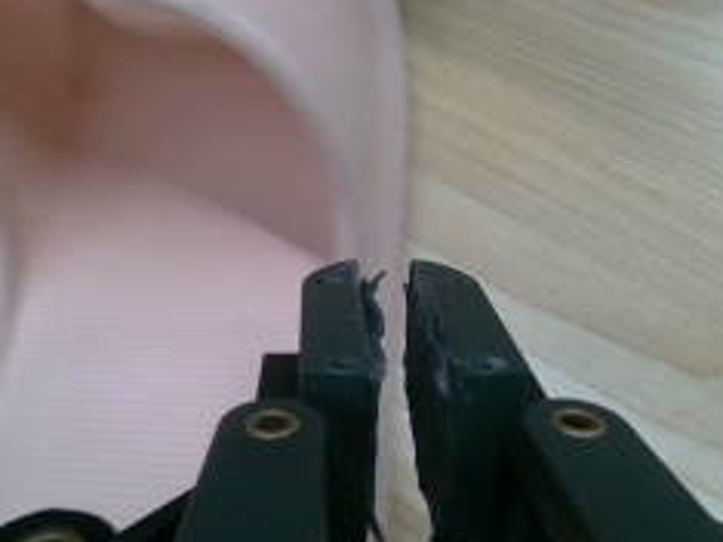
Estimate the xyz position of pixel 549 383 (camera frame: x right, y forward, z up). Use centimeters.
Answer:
(4.4, 15.8, -2.6)

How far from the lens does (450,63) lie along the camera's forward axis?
199 millimetres

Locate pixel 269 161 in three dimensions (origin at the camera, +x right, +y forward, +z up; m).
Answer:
(-0.026, 0.186, 0.030)

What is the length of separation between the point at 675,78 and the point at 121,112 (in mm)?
157

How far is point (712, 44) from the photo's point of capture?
0.196 metres

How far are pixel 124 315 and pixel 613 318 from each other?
0.122 metres

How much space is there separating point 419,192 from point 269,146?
0.044m

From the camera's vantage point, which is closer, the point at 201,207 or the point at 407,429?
the point at 407,429

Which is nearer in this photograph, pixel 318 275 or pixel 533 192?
pixel 318 275

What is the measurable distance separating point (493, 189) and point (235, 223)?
0.229 feet

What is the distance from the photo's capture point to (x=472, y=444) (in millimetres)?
78

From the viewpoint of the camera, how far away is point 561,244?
17.3 cm

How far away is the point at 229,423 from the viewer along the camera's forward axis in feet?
0.239

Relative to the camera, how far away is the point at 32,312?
0.568 feet

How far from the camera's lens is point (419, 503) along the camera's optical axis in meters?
0.148

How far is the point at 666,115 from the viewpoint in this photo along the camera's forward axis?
187mm

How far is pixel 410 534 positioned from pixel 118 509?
0.219 ft

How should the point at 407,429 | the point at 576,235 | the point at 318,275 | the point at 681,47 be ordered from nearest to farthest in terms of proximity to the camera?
the point at 318,275 → the point at 407,429 → the point at 576,235 → the point at 681,47

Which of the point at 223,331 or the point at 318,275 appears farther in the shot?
the point at 223,331

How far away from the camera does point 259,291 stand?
0.171 metres

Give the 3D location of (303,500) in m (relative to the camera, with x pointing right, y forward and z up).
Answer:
(-0.005, 0.061, -0.021)

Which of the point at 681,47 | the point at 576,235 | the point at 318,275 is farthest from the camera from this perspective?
the point at 681,47
